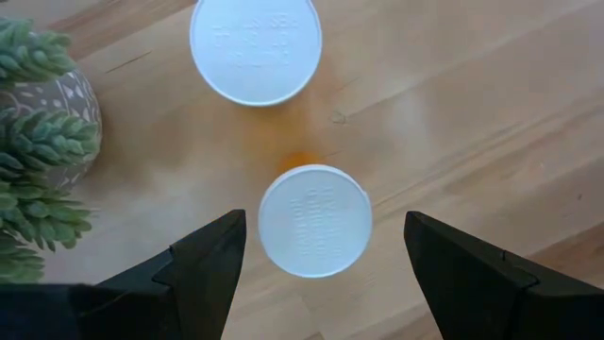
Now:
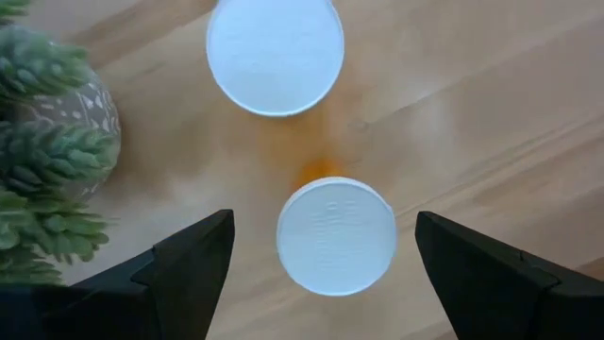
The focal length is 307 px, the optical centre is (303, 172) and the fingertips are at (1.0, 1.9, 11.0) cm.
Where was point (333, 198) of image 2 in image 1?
[312, 185]
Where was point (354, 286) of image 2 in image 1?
[331, 269]
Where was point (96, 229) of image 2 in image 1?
[79, 216]
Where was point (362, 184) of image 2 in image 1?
[340, 171]
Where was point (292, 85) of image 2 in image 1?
[271, 77]
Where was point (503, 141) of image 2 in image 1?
[472, 133]
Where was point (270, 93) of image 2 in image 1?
[252, 83]
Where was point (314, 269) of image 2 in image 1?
[294, 251]
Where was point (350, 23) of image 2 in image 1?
[329, 20]
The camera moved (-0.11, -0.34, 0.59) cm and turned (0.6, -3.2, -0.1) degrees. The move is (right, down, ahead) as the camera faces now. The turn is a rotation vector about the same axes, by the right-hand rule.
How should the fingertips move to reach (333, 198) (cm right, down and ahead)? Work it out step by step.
Match in image 1: (312, 185)
Lens distortion: small
With the camera's turn undone = (312, 185) rotated by (-0.6, 3.2, 0.1) degrees = (329, 188)
Disparity in y = 188 - 198 = -10 px
Pixels from centre = 188 - 172 = 16 px
Depth = (focal length * move down - pixels from centre * move ahead) / disparity = (307 * (-0.34) - 16 * 0.59) / (-10) = (-104.38 - 9.44) / (-10) = -113.82 / (-10) = 11.4 cm
Right of the camera = (x - centre x) * depth / focal length = (333 - 303) * 11.4 / 307 = 1.1 cm
Down from the camera = (y - centre y) * depth / focal length = (198 - 172) * 11.4 / 307 = 1.0 cm
Offset = (right, down, depth) - fingertips = (1.1, 1.0, 11.4) - (1.0, 1.9, 11.0) = (0.1, -0.9, 0.4) cm
Between the fingers? maybe
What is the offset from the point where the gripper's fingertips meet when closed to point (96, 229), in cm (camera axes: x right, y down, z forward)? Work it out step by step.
Match in image 1: (79, 216)
Lens distortion: small
With the camera's turn undone = (79, 216) rotated by (-0.6, 3.2, 0.1) degrees = (104, 217)
Disparity in y = 217 - 229 = -12 px
Pixels from centre = 217 - 172 = 45 px
Depth = (focal length * move down - pixels from centre * move ahead) / disparity = (307 * (-0.34) - 45 * 0.59) / (-12) = (-104.38 - 26.55) / (-12) = -130.93 / (-12) = 10.9 cm
Right of the camera = (x - centre x) * depth / focal length = (96 - 303) * 10.9 / 307 = -7.3 cm
Down from the camera = (y - centre y) * depth / focal length = (229 - 172) * 10.9 / 307 = 2.0 cm
Offset = (right, down, depth) - fingertips = (-7.3, 2.0, 10.9) - (1.0, 1.9, 11.0) = (-8.3, 0.1, -0.1) cm
Between the fingers? no
